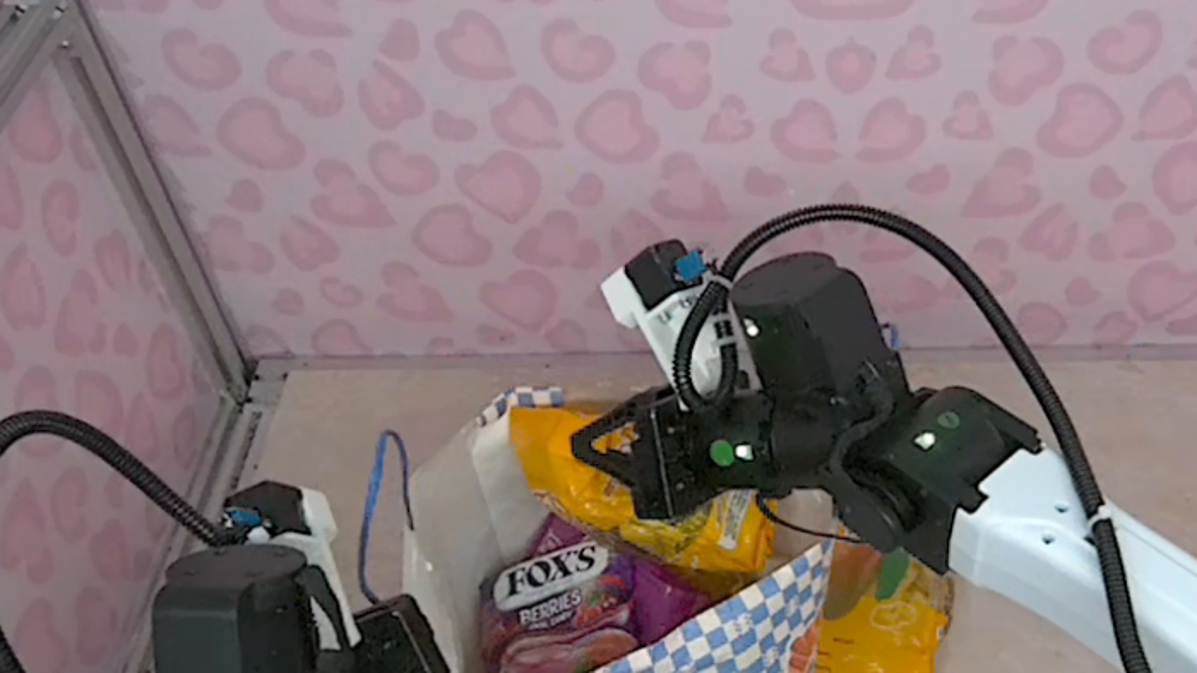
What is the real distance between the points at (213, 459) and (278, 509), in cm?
64.3
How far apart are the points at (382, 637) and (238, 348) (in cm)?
70.2
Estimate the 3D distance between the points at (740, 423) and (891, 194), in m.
0.476
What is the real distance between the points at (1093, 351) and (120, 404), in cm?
88.1
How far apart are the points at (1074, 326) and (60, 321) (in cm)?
88.2
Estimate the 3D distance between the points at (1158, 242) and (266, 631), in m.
0.895
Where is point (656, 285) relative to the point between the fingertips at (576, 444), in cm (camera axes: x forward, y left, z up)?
-7.8, -5.7, 8.6
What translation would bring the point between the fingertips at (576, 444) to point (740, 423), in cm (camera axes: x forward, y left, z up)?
-9.0, -10.3, 0.9
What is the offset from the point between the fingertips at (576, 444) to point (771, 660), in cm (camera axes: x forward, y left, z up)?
-2.1, -12.0, -12.9
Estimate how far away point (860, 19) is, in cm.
99.9
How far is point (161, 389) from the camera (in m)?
1.151
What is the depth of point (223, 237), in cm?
114.4
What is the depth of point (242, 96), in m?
1.036
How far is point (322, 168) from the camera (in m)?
1.090
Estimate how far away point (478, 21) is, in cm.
100.1
